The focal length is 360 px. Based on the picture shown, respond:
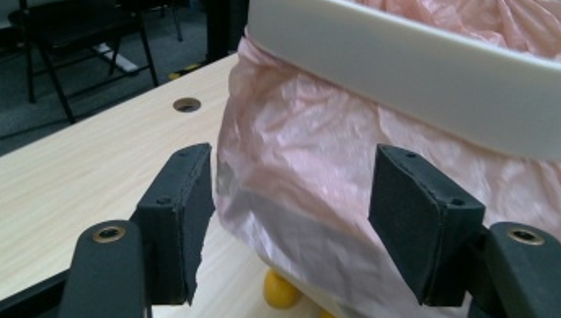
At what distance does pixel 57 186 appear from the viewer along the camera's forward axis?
1.479ft

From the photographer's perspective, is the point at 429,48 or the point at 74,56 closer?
the point at 429,48

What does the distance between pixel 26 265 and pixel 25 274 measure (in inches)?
0.48

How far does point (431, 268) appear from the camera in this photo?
7.7cm

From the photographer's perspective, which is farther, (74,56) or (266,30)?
(74,56)

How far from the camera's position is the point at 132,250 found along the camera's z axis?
63 millimetres

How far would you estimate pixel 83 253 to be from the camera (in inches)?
2.44

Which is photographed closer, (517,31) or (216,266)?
(517,31)

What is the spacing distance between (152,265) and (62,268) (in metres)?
0.373

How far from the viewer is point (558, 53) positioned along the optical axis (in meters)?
0.225

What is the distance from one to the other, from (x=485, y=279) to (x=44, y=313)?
0.081 metres

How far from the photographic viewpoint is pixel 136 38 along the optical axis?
2193 mm

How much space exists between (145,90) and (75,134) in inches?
53.24

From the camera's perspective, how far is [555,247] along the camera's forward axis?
0.066 metres

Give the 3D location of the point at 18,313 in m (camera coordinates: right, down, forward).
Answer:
(-0.045, 0.027, 0.059)

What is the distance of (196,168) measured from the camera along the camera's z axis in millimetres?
91

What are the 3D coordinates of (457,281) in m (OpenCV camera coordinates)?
(0.038, 0.026, 0.078)

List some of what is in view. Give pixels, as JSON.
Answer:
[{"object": "bag", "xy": [300, 162]}]
